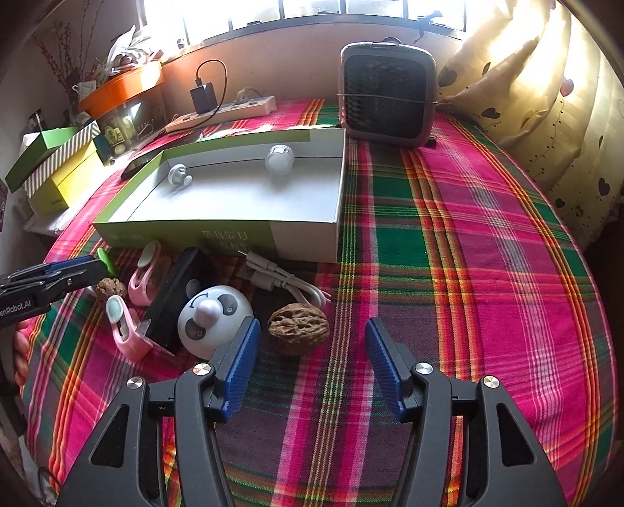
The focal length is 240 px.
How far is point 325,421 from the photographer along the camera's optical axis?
96 mm

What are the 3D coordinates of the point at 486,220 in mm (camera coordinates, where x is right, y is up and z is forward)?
(157, 36, 170)

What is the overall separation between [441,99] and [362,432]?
1.831ft

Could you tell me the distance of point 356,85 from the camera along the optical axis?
0.710 feet

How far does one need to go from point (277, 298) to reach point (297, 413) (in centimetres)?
6.8

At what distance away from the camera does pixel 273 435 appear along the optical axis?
9.3 centimetres

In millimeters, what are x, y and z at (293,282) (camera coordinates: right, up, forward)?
(-10, -12, 139)

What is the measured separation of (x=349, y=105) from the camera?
239 mm

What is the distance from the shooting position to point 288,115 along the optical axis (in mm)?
379

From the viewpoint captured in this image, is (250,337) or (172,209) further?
(172,209)

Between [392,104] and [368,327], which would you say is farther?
[392,104]

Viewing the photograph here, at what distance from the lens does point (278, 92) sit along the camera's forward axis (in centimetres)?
47.7

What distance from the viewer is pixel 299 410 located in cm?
10.1

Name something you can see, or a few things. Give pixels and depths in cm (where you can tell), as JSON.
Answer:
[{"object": "walnut", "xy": [298, 328], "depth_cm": 10.6}, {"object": "black grille", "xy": [387, 93], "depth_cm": 20.7}, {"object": "barred window", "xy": [312, 7]}]

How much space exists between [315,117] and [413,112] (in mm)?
194

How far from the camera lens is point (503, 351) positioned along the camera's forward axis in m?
0.102

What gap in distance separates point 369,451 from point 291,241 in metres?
0.124

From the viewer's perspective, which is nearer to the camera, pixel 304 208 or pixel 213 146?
pixel 304 208
